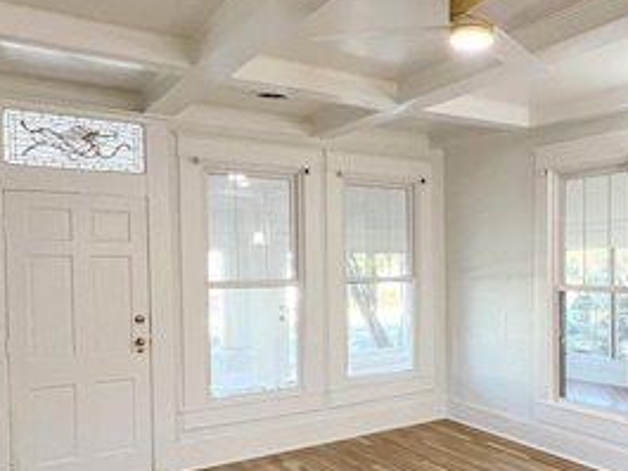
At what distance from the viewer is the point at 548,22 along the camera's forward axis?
278 centimetres

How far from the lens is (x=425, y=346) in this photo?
5.76 m

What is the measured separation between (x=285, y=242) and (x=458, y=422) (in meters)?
2.28

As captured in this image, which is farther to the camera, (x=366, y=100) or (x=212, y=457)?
(x=212, y=457)

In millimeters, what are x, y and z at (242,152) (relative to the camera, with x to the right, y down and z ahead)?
(-457, -601, 5104)

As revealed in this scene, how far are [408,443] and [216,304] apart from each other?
1.90 meters

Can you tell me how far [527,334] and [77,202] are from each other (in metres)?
3.37

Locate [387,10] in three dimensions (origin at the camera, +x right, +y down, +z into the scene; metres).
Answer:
(0.36, -0.99, 2.89)

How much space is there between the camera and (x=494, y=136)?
5184 mm

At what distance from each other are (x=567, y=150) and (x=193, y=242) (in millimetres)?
2847

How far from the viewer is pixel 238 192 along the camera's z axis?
17.1ft

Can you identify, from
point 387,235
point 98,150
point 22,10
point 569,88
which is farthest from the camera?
point 387,235

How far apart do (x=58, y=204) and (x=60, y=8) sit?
1666 millimetres

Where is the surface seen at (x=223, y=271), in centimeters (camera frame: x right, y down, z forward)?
(-61, 30, 512)

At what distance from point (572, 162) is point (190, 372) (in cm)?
323

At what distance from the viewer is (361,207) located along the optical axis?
5.65 metres

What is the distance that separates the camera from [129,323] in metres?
4.73

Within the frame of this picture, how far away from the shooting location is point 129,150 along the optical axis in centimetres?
482

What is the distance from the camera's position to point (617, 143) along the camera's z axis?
13.2ft

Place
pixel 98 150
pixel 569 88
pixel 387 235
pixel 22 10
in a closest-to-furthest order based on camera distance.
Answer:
pixel 22 10 → pixel 569 88 → pixel 98 150 → pixel 387 235

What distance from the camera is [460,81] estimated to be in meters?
3.50

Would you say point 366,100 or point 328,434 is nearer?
point 366,100
